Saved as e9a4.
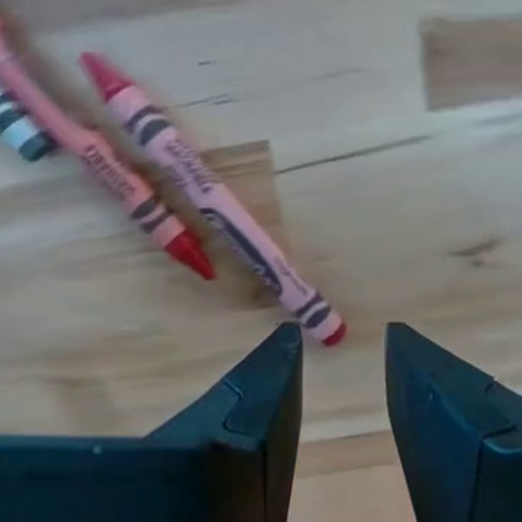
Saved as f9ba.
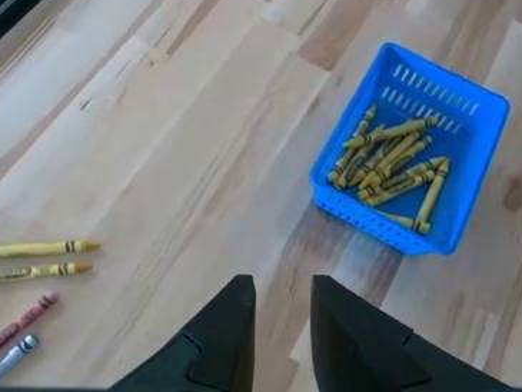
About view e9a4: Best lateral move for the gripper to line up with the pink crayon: left.
